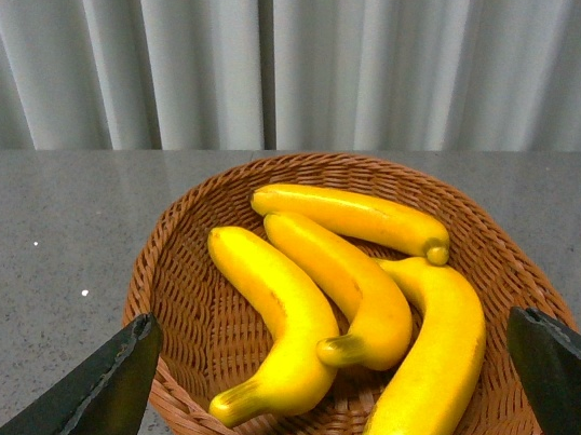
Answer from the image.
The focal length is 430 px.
[INFO] dist the surface at 553,256 to the surface at 352,385: 25.7 cm.
[INFO] farther target (the surface at 226,202, the surface at 11,141): The surface at 11,141.
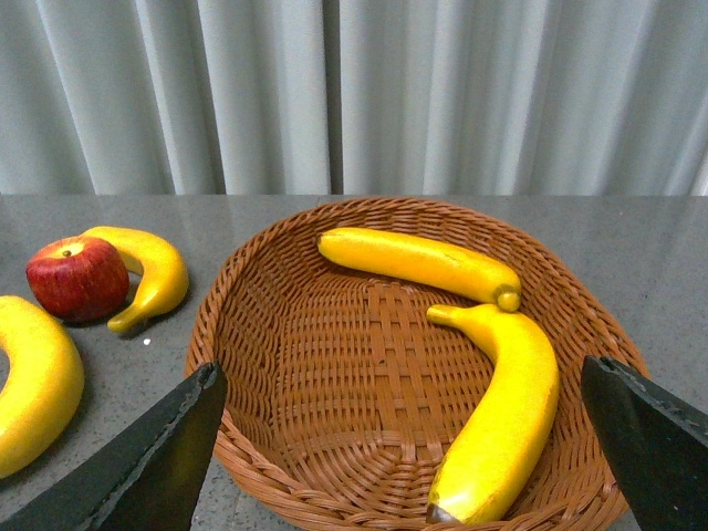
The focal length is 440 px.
[INFO] dist the surface at 626,297 to the surface at 422,167: 34.1 cm.
[INFO] farther target (the surface at 568,64, the surface at 626,297): The surface at 568,64.
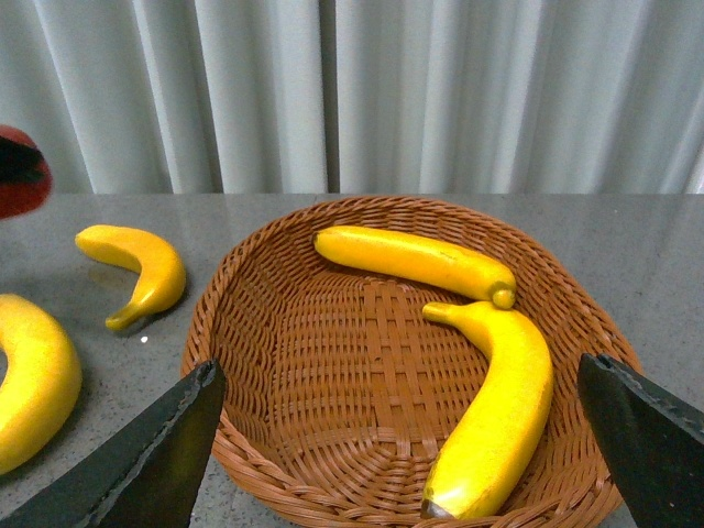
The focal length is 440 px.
[INFO] dist the surface at 230,493 to the surface at 48,444: 12.4 cm.
[INFO] farther target (the surface at 558,359, the surface at 230,493): The surface at 558,359.
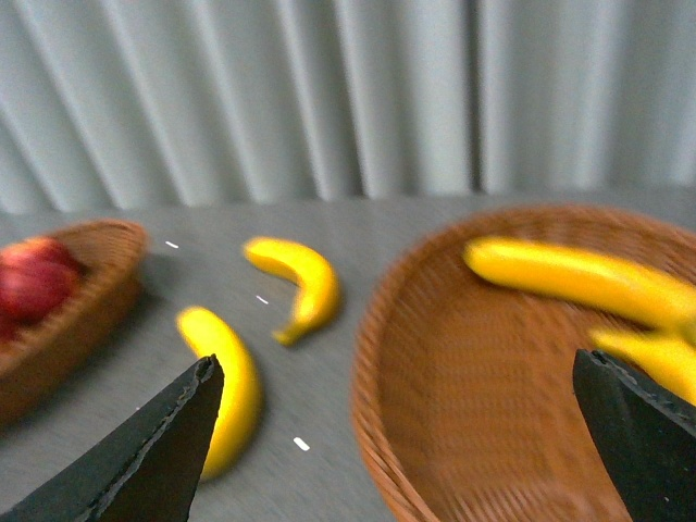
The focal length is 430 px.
[INFO] dist the surface at 580,106 to the surface at 150,294: 57.4 cm.
[INFO] farther target (the surface at 386,285, the surface at 580,106): The surface at 580,106.
